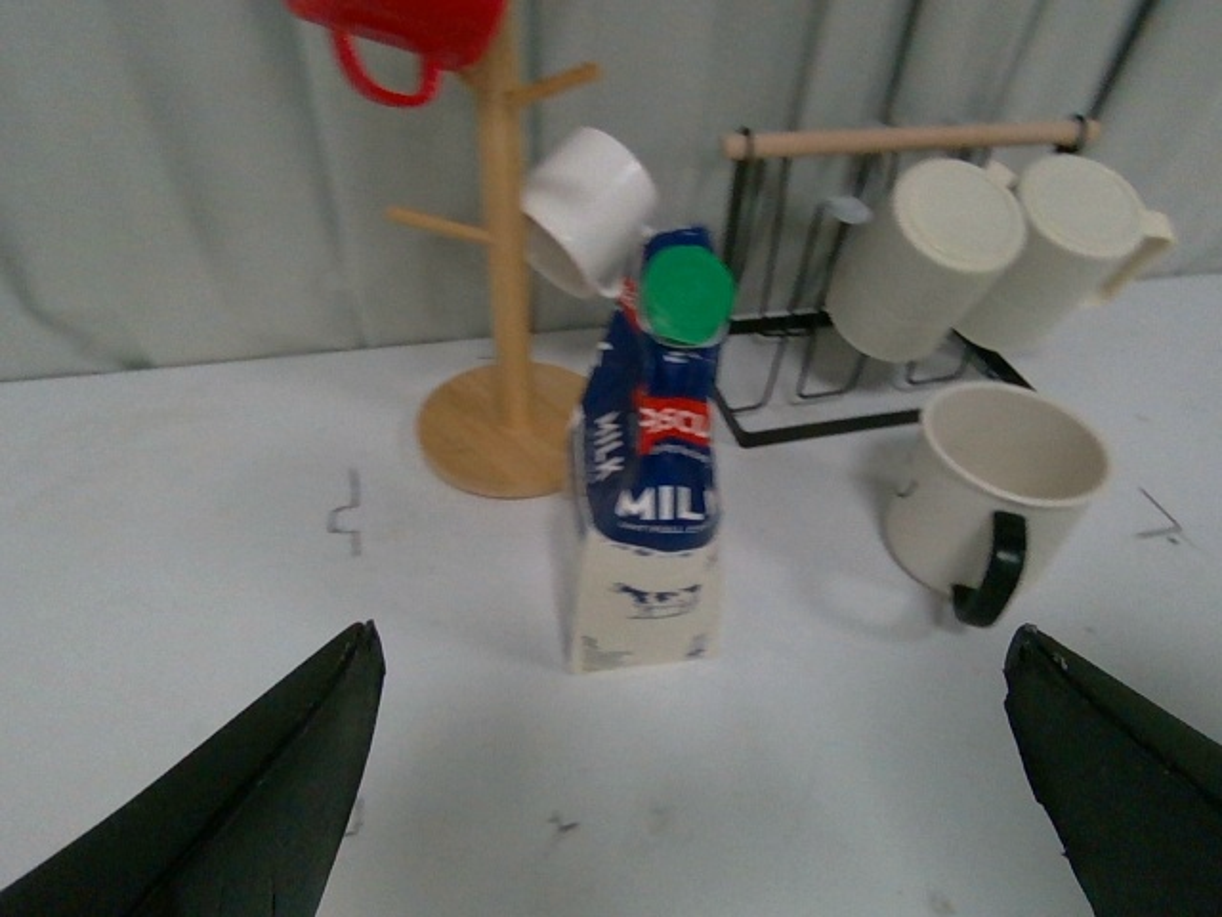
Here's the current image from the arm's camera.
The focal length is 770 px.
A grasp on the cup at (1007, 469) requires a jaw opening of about 0.082m.
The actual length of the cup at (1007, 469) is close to 0.117m.
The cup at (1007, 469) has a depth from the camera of 0.435m.
